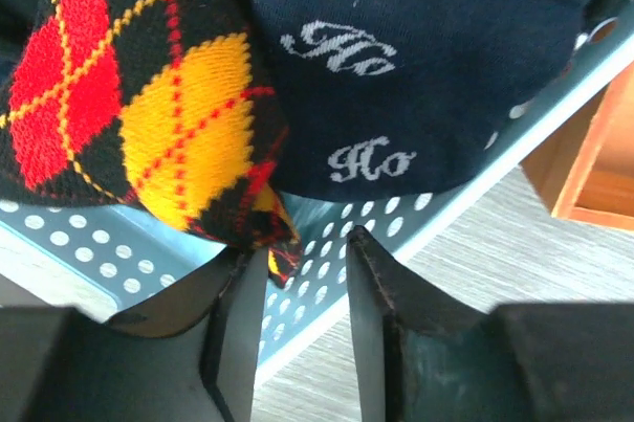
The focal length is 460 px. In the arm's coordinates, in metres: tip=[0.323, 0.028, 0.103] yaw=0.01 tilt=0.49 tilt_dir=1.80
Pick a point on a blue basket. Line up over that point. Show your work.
Blue basket: at (113, 246)
Spot straight below the gripper: (326, 147)
Offset right in the picture ~ -0.115 m
Offset up in the picture ~ -0.058 m
Picture right, in the arm's axes = (cos(yaw), sin(yaw)) = (cos(0.01), sin(0.01)) = (1.000, 0.010)
Picture up, in the arm's axes = (-sin(yaw), cos(yaw)) = (-0.010, 1.000)
Move = offset right * picture right + offset up * picture up = -0.115 * (1.000, 0.010) + (-0.058) * (-0.010, 1.000) = (-0.114, -0.059) m
Target = tip + move = (0.323, 0.028) + (-0.114, -0.059) = (0.209, -0.031) m
Length of the move = sqrt((-0.114)**2 + (-0.059)**2) = 0.128 m
Lined up before the move (within 0.02 m)? 0.128 >= 0.02, so no
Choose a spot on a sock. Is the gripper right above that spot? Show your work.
Sock: at (131, 118)
Spot straight below the gripper: (326, 147)
Offset right in the picture ~ -0.034 m
Offset up in the picture ~ 0.047 m
Picture right, in the arm's axes = (cos(yaw), sin(yaw)) = (cos(0.01), sin(0.01)) = (1.000, 0.010)
Picture up, in the arm's axes = (-sin(yaw), cos(yaw)) = (-0.010, 1.000)
Move = offset right * picture right + offset up * picture up = -0.034 * (1.000, 0.010) + 0.047 * (-0.010, 1.000) = (-0.034, 0.047) m
Target = tip + move = (0.323, 0.028) + (-0.034, 0.047) = (0.289, 0.075) m
Length of the move = sqrt((-0.034)**2 + 0.047**2) = 0.058 m
Lined up (within 0.02 m)? 0.058 >= 0.02, so no
